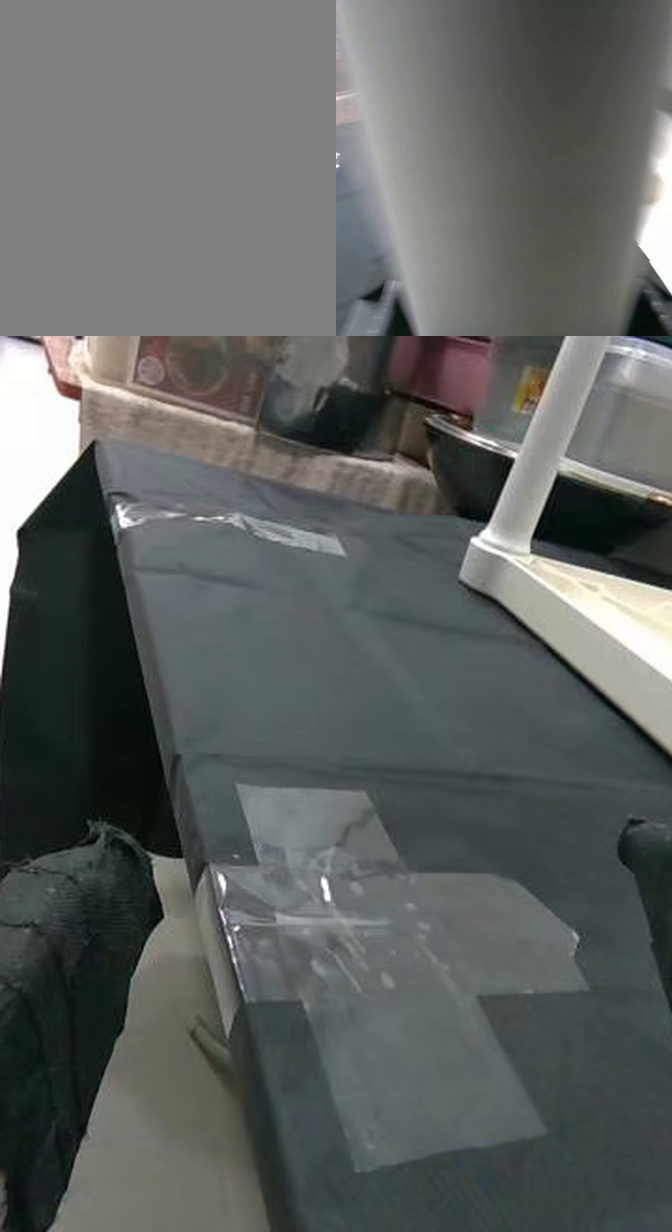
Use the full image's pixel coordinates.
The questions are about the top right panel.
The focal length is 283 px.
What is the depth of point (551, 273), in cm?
5.2
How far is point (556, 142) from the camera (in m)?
0.043
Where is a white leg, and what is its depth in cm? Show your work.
Location: (509, 168)
Edges: (379, 167), (645, 167)
Span in pixels = 645 - 379 = 266 px
Actual span ≈ 4.6 cm
Distance from the camera = focal length · actual span / span in pixels = 283 · 4.6 / 266 = 4.9 cm
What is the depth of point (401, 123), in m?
0.047
